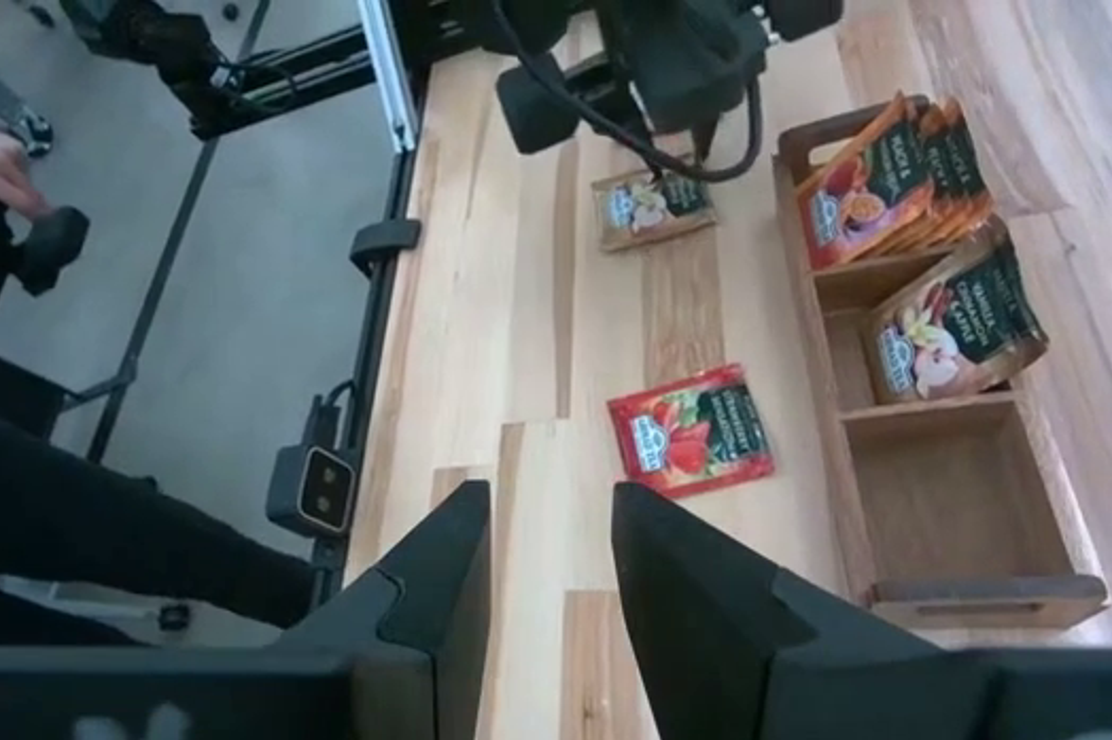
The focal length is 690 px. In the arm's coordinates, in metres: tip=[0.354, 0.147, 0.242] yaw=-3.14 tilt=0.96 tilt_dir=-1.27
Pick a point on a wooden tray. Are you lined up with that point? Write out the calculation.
Wooden tray: pixel (958, 518)
Going straight down, the gripper lands at: (727, 694)
Gap right in the image ≈ 0.109 m
Gap up in the image ≈ 0.065 m
Image right, in the arm's axes = (cos(yaw), sin(yaw)) = (cos(-3.14), sin(-3.14)) = (-1.000, -0.002)
Image up, in the arm's axes = (-sin(yaw), cos(yaw)) = (0.002, -1.000)
Move = gap right × image right + gap up × image up = 0.109 × (-1.000, -0.002) + 0.065 × (0.002, -1.000) = (-0.109, -0.065) m
Target = tip + move = (0.354, 0.147) + (-0.109, -0.065) = (0.245, 0.082) m
Distance to move = √((-0.109)² + (-0.065)²) = 0.127 m
Lined up (within 0.02 m)? 0.127 ≥ 0.02, so no
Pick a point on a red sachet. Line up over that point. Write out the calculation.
Red sachet: pixel (688, 425)
Going straight down, the gripper lands at: (727, 694)
Gap right in the image ≈ 0.002 m
Gap up in the image ≈ 0.133 m
Image right, in the arm's axes = (cos(yaw), sin(yaw)) = (cos(-3.14), sin(-3.14)) = (-1.000, -0.002)
Image up, in the arm's axes = (-sin(yaw), cos(yaw)) = (0.002, -1.000)
Move = gap right × image right + gap up × image up = 0.002 × (-1.000, -0.002) + 0.133 × (0.002, -1.000) = (-0.002, -0.133) m
Target = tip + move = (0.354, 0.147) + (-0.002, -0.133) = (0.352, 0.014) m
Distance to move = √((-0.002)² + (-0.133)²) = 0.133 m
Lined up to begin with (within 0.02 m)? 0.133 ≥ 0.02, so no
